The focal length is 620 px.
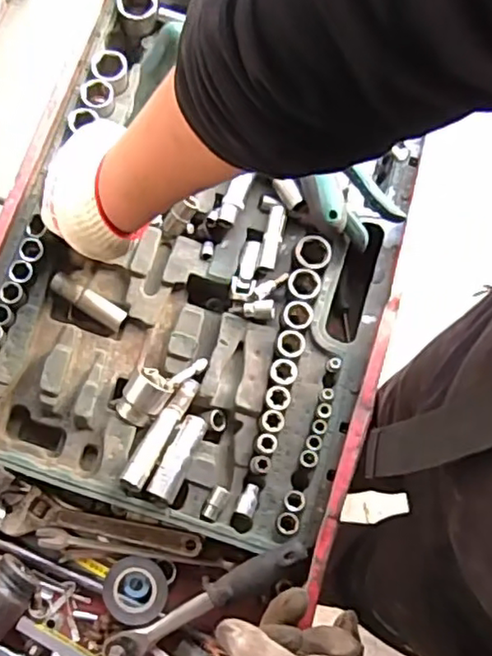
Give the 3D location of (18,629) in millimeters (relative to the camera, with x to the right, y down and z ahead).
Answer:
(-200, 265, 509)

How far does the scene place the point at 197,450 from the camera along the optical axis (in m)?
0.563

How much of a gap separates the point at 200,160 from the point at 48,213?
7.82 inches

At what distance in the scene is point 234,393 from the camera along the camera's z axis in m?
0.585

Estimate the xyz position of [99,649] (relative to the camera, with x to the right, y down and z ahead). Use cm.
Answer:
(-13.1, 28.7, 52.8)

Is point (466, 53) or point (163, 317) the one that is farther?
point (163, 317)

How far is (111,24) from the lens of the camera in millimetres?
658

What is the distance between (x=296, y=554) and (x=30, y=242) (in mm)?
369

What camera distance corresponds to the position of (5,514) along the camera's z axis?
53.6 centimetres

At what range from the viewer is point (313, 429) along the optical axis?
0.570 m

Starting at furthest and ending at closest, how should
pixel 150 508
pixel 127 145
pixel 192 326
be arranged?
pixel 192 326
pixel 150 508
pixel 127 145

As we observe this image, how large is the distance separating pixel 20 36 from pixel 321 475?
56.31 inches

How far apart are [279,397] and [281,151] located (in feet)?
0.891

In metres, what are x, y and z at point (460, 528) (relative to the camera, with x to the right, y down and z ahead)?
(0.122, 0.119, 0.386)

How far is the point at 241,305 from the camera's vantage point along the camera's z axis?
1.979 ft

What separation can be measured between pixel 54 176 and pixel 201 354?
0.207 m

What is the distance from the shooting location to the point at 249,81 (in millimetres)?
321

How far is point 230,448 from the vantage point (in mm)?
575

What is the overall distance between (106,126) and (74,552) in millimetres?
381

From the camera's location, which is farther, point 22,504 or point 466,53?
point 22,504

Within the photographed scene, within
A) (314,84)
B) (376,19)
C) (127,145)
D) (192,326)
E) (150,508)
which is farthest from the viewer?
(192,326)

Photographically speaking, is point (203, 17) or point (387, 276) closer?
point (203, 17)

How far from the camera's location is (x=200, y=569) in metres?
0.566
